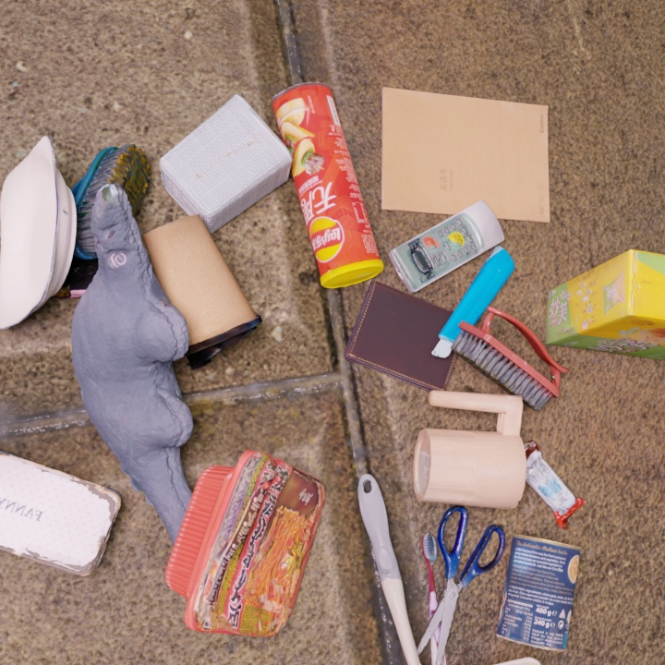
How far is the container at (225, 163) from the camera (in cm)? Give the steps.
Opposite edges: (180, 206), (271, 128)
Physical span across the view ~ 12.6 cm
Apparent span = sqrt((271 - 180)**2 + (206 - 128)**2) = 120 px
Focal length ~ 850 px
Depth = focal length * physical span / apparent span = 850 * 12.6 / 120 = 89.2 cm
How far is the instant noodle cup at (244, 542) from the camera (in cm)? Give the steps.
Opposite edges: (269, 454), (215, 633)
Physical span across the view ~ 18.0 cm
Apparent span = sqrt((269 - 215)**2 + (633 - 454)**2) = 187 px
Depth = focal length * physical span / apparent span = 850 * 18.0 / 187 = 81.8 cm
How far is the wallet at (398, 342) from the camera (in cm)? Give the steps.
Opposite edges: (354, 323), (453, 360)
Physical span across the view ~ 11.8 cm
Apparent span = sqrt((453 - 354)**2 + (360 - 323)**2) = 106 px
Depth = focal length * physical span / apparent span = 850 * 11.8 / 106 = 94.6 cm
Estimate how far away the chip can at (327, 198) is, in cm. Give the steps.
Opposite edges: (300, 83), (354, 285)
Physical span across the view ~ 22.9 cm
Apparent span = sqrt((354 - 300)**2 + (285 - 83)**2) = 209 px
Depth = focal length * physical span / apparent span = 850 * 22.9 / 209 = 93.1 cm
